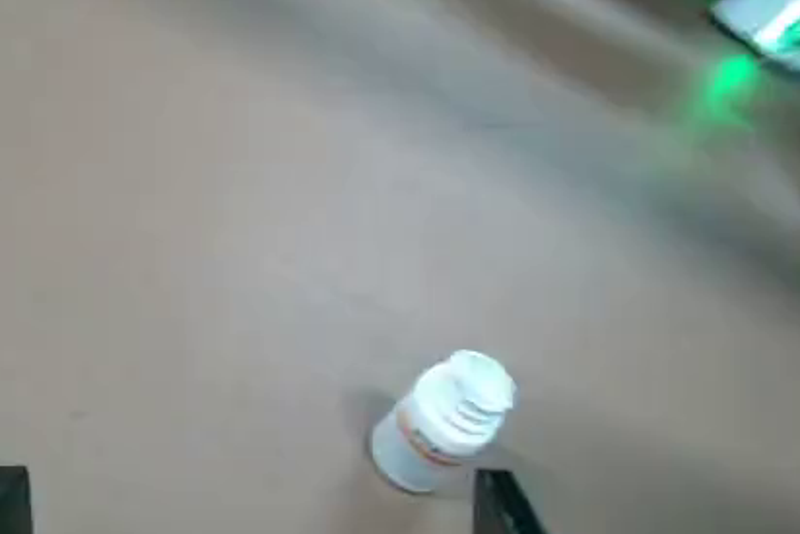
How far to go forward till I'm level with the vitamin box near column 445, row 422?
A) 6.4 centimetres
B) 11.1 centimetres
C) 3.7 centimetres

B

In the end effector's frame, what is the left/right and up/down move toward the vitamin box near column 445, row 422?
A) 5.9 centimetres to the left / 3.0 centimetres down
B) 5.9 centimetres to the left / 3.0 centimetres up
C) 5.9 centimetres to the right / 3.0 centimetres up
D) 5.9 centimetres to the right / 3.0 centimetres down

D

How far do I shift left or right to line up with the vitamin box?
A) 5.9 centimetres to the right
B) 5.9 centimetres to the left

A

